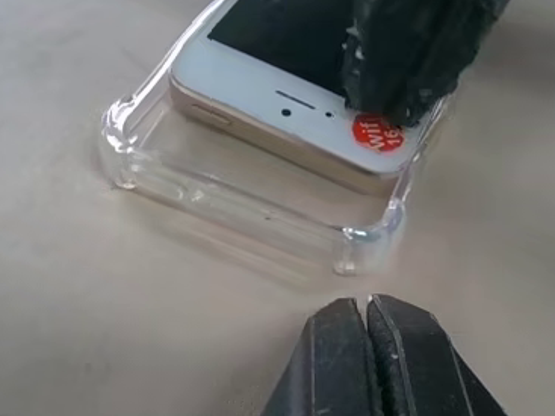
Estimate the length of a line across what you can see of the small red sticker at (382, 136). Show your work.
Real size ≈ 1.0 cm
Edges: (353, 125), (401, 144)
Apparent size = √((401 - 353)² + (144 - 125)²) = 52 px
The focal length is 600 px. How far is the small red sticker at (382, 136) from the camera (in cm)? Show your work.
Distance = focal length × real size / apparent size = 600 × 1.0 / 52 = 11.5 cm
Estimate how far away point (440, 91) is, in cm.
11.5
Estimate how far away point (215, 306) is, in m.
0.109
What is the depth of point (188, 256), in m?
0.115
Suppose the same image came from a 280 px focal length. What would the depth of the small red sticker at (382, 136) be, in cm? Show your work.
Distance = focal length × real size / apparent size = 280 × 1.0 / 52 = 5.4 cm
